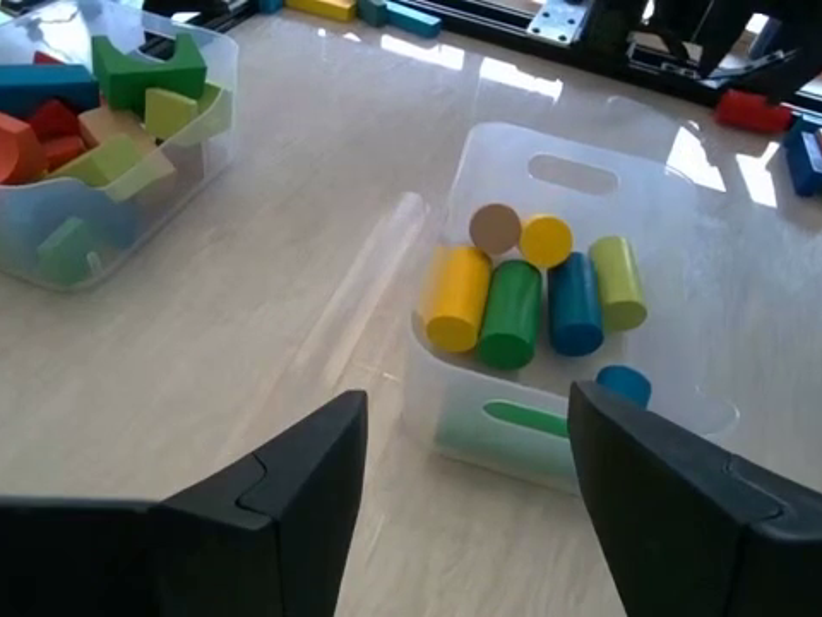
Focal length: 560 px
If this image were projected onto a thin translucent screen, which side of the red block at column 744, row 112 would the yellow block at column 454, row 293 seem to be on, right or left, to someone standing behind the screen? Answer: right
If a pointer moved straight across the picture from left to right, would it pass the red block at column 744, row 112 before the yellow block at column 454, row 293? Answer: no
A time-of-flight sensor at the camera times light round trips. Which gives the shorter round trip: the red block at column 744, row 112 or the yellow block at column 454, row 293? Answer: the yellow block
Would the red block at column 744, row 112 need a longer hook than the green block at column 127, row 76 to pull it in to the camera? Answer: yes
